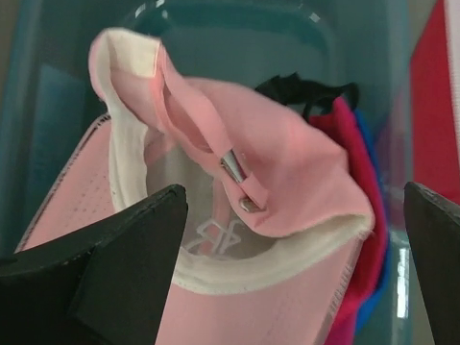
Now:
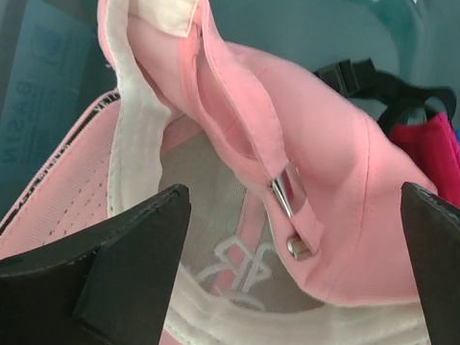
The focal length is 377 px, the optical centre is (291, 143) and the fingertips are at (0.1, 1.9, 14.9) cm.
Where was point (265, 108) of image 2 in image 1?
[214, 117]
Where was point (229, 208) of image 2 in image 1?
[203, 196]
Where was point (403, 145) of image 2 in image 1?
[326, 129]
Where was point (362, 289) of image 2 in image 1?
[296, 223]
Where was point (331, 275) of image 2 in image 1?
[275, 220]
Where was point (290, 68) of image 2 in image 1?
[233, 88]
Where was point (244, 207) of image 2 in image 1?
[214, 194]
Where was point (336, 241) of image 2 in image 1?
[278, 199]
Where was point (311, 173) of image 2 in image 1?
[255, 156]
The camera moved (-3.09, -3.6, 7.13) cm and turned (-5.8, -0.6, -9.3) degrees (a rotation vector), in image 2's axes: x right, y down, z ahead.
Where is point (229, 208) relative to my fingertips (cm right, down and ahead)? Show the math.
Same point in image 1: (203, 196)
Lens distortion: small
Without the rotation = (203, 196) rotated by (5.8, 0.6, 9.3) degrees = (203, 143)
Disparity in y = 143 - 208 = -65 px
Pixels from centre = 143 - 143 = 0 px
Depth = (focal length × move down - pixels from centre × move ahead) / disparity = (377 × (-3.6) - 0 × 7.13) / (-65) = (-1357.2 - 0) / (-65) = -1357.2 / (-65) = 20.9 cm
Right of the camera = (x - centre x) × depth / focal length = (229 - 291) × 20.9 / 377 = -3.4 cm
Down from the camera = (y - centre y) × depth / focal length = (208 - 143) × 20.9 / 377 = 3.6 cm
Offset = (right, down, depth) - fingertips = (-3.4, 3.6, 20.9) - (0.1, 1.9, 14.9) = (-3.5, 1.7, 6.0) cm
Between the fingers? no
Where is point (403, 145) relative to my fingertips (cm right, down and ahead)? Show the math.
Same point in image 1: (326, 129)
Lens distortion: small
Without the rotation = (326, 129) rotated by (5.8, 0.6, 9.3) degrees = (335, 97)
Disparity in x = 335 - 403 = -68 px
Pixels from centre = 335 - 291 = 44 px
Depth = (focal length × move right - pixels from centre × move ahead) / disparity = (377 × (-3.09) - 44 × 7.13) / (-68) = (-1164.93 - 313.72) / (-68) = -1478.65 / (-68) = 21.7 cm
Right of the camera = (x - centre x) × depth / focal length = (403 - 291) × 21.7 / 377 = 6.4 cm
Down from the camera = (y - centre y) × depth / focal length = (145 - 143) × 21.7 / 377 = 0.1 cm
Offset = (right, down, depth) - fingertips = (6.4, 0.1, 21.7) - (0.1, 1.9, 14.9) = (6.3, -1.8, 6.8) cm
Between the fingers? no
